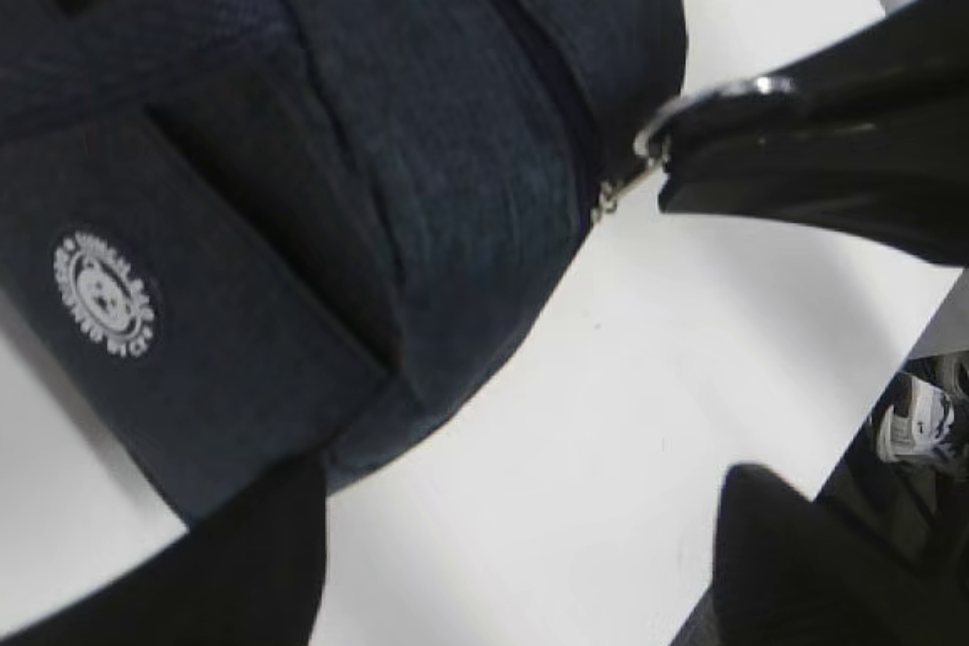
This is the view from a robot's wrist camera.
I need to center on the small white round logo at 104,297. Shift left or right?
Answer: Left for the small white round logo at 104,297.
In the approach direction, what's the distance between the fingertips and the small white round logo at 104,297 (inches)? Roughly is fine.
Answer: 3 inches or so.
